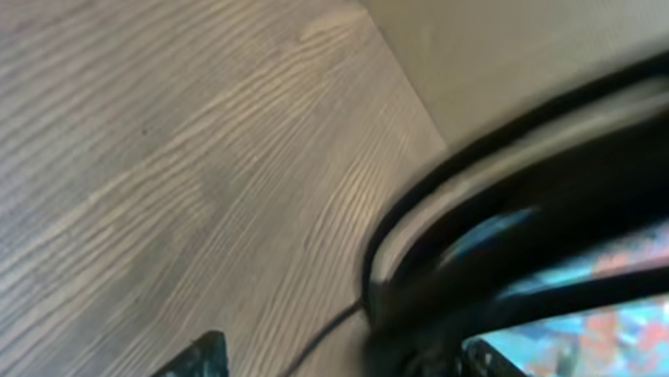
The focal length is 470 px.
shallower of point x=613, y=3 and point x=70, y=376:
point x=70, y=376
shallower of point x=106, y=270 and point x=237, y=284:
point x=106, y=270
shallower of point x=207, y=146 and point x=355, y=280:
point x=207, y=146
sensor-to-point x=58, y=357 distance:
11.1 in
